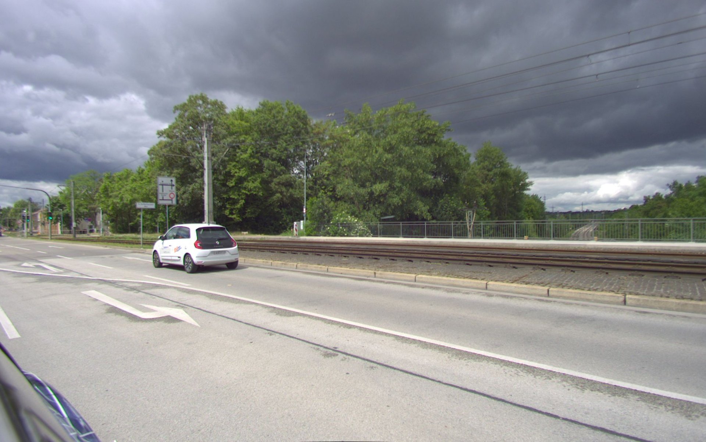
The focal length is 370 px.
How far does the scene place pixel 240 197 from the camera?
159ft

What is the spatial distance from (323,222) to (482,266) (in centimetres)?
2336

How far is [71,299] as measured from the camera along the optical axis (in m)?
7.73

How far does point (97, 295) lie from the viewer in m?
8.19

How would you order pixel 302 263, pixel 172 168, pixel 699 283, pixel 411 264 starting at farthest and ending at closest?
pixel 172 168 > pixel 302 263 > pixel 411 264 > pixel 699 283

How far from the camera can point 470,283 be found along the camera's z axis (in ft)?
27.0

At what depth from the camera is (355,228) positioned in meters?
32.0

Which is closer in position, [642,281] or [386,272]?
[642,281]

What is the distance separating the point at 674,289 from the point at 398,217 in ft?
85.0

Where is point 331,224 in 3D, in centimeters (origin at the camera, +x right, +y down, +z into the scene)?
(-142, 45, 3315)

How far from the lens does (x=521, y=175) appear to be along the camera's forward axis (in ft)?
232

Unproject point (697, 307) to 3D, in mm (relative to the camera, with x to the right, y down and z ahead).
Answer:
(5530, 1343, 5803)

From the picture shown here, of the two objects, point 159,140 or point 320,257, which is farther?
point 159,140

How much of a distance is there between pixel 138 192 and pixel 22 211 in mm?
20877

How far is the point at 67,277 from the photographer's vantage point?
11.4 meters

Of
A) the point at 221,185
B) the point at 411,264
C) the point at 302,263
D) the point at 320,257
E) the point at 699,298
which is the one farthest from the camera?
the point at 221,185

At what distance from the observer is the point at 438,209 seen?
4016cm

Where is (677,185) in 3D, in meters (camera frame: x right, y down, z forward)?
(51.71, -5.25, 57.53)

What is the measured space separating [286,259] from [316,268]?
275 centimetres

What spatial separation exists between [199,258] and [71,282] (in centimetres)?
341

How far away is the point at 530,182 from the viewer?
69.6 metres

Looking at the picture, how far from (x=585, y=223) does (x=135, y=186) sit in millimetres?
64570

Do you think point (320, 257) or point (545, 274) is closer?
point (545, 274)
